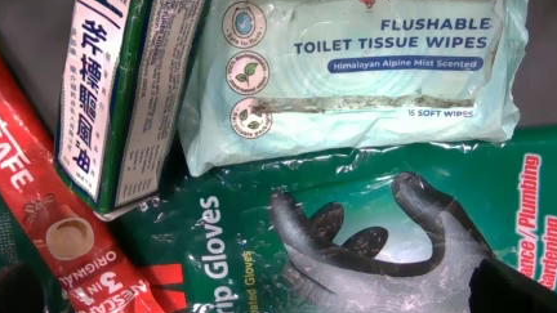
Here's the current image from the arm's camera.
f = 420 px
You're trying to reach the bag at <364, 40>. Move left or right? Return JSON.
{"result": "right"}
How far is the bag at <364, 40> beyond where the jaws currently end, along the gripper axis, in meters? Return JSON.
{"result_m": 0.069}
